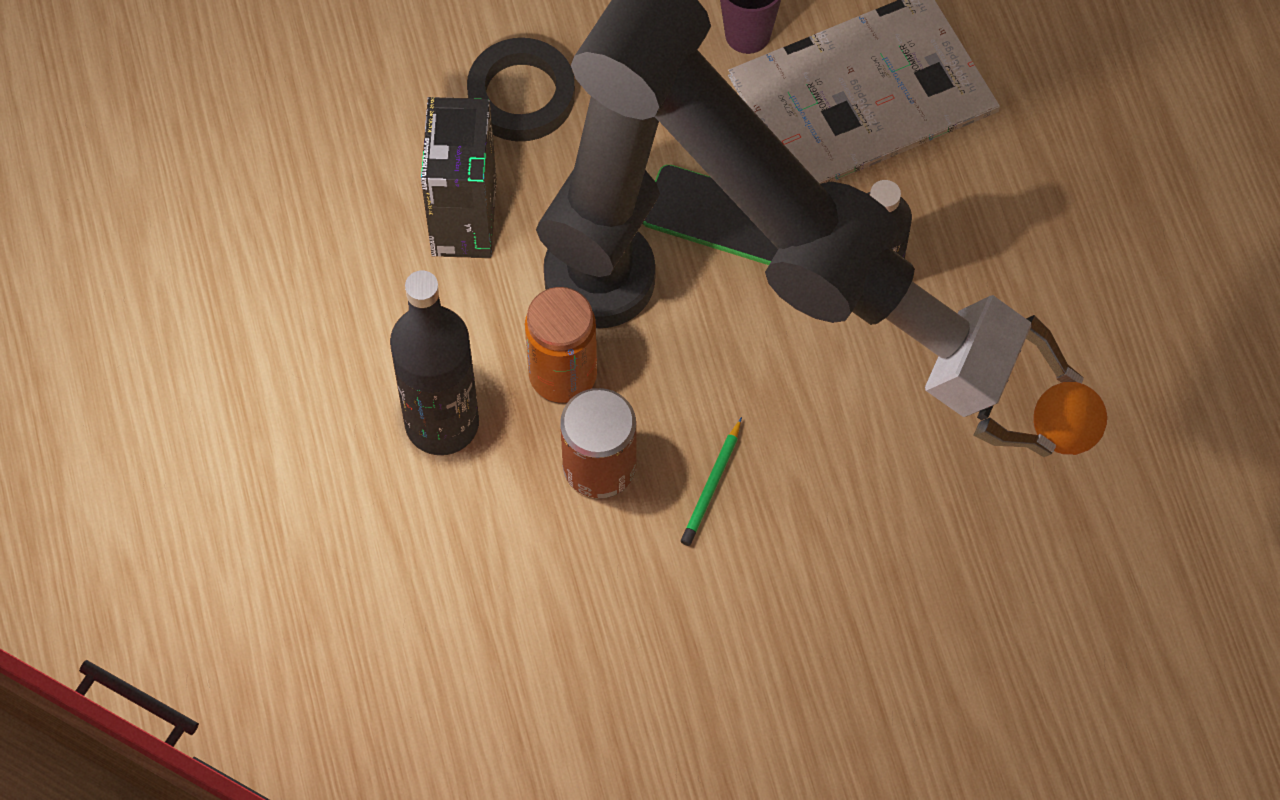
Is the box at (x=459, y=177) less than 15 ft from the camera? Yep.
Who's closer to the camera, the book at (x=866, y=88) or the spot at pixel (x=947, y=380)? The spot at pixel (x=947, y=380).
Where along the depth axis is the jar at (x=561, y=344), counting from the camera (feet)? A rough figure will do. 9 ft.
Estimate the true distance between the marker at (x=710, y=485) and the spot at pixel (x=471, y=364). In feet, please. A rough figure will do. 1 ft.
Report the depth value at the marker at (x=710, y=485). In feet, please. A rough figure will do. 9 ft.
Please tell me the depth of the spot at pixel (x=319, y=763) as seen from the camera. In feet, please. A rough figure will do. 9 ft.
